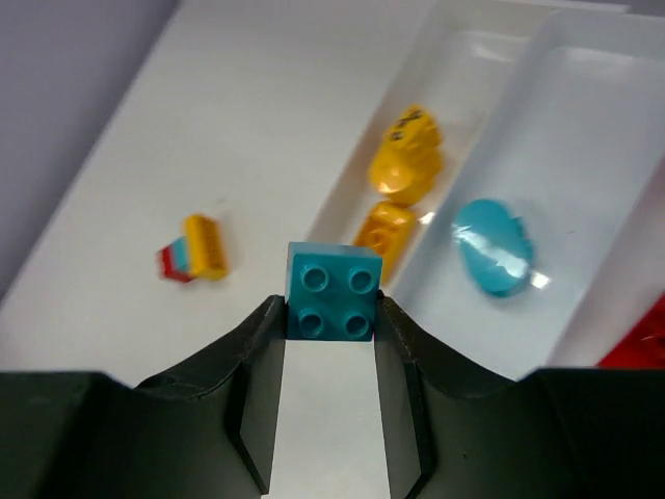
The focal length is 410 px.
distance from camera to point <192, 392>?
64mm.
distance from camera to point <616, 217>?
259mm.
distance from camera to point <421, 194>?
320mm.
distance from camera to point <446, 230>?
303mm.
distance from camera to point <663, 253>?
243mm.
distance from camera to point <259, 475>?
95mm.
